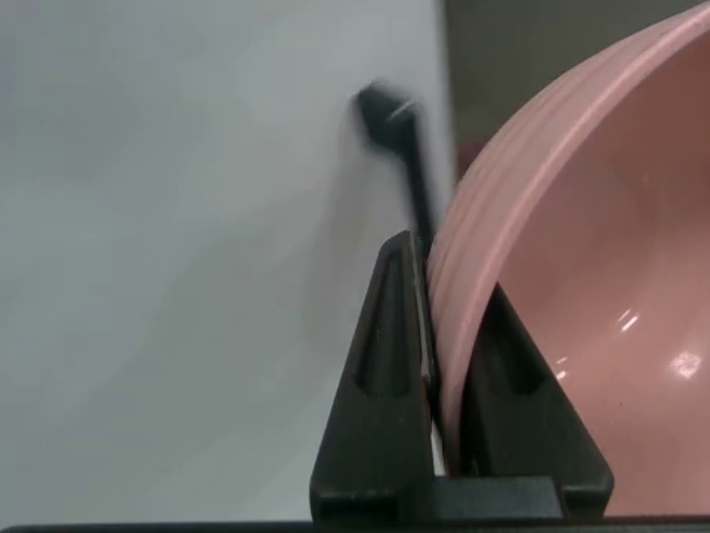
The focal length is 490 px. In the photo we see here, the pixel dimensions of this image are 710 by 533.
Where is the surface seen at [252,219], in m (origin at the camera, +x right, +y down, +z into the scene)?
(-0.031, -0.014, 0.151)

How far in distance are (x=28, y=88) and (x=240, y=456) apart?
15.7 centimetres

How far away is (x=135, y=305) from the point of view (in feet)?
0.457

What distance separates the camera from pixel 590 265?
0.463 ft

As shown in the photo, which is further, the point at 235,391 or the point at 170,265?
the point at 235,391

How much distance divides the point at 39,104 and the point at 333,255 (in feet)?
0.332

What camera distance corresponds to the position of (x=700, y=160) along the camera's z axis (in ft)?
0.414

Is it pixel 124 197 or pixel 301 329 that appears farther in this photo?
pixel 301 329

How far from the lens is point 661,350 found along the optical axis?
0.147 metres

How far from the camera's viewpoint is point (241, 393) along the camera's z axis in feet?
0.609

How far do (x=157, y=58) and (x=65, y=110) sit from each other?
0.89 inches

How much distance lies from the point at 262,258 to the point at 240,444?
8.7 cm

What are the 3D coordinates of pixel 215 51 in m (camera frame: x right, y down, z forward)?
(-0.034, -0.052, 0.119)

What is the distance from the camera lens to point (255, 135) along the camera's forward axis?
137mm

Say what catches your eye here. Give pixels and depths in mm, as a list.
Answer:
- black door handle (403, 141): 144 mm
- bowl (661, 296): 145 mm

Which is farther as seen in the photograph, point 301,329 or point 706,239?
point 301,329

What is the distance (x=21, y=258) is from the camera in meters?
0.115

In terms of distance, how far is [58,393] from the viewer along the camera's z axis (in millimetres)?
137
